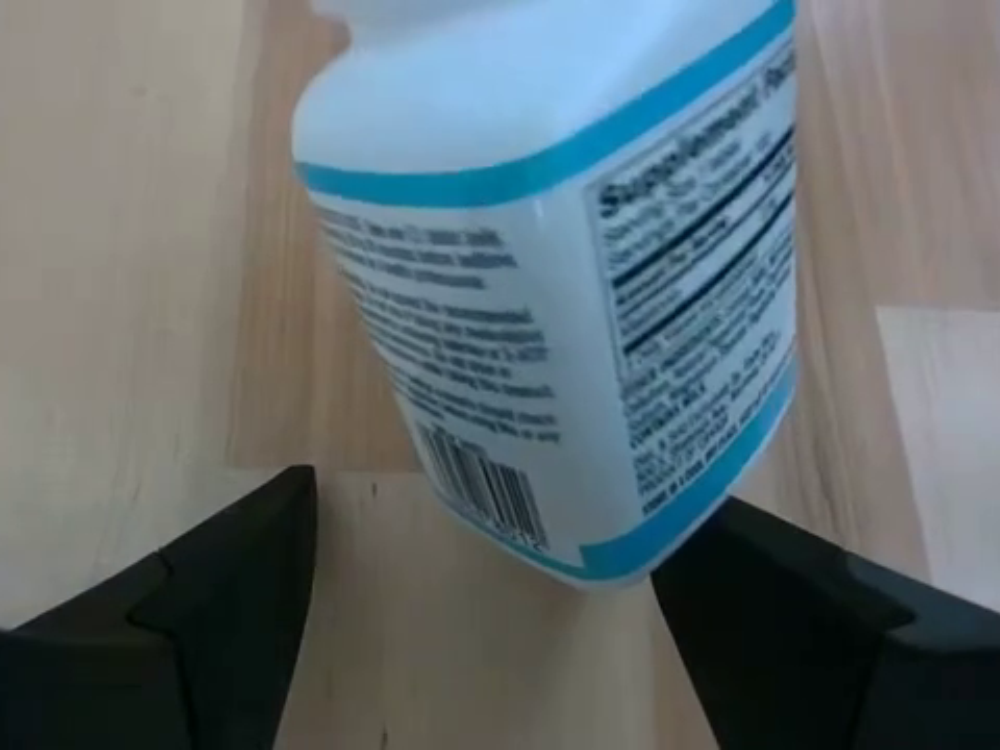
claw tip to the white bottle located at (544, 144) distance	7.0 centimetres
